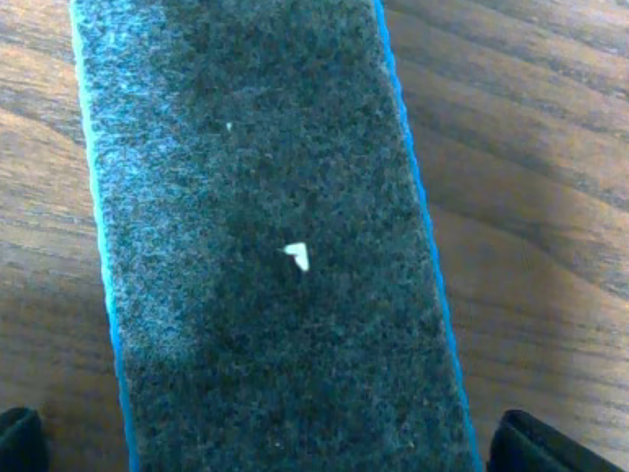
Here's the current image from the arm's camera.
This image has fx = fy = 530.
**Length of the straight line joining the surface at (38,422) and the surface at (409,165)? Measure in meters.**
Approximately 0.079 meters.

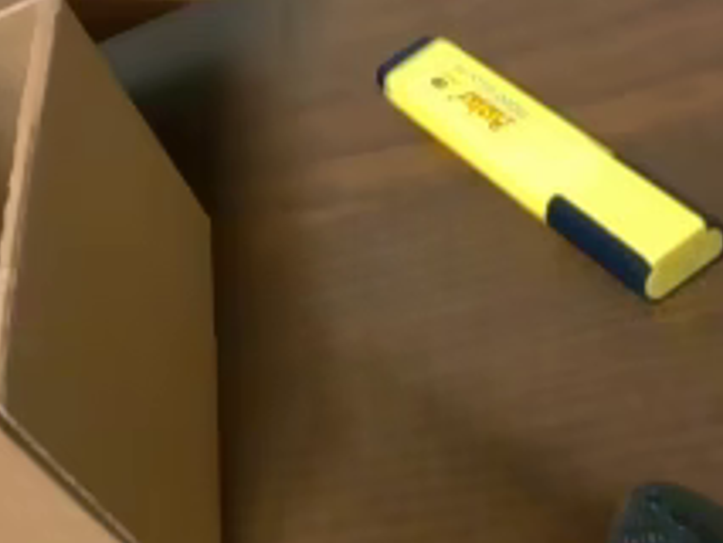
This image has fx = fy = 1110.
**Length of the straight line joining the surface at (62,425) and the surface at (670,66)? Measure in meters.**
Approximately 0.201 meters.

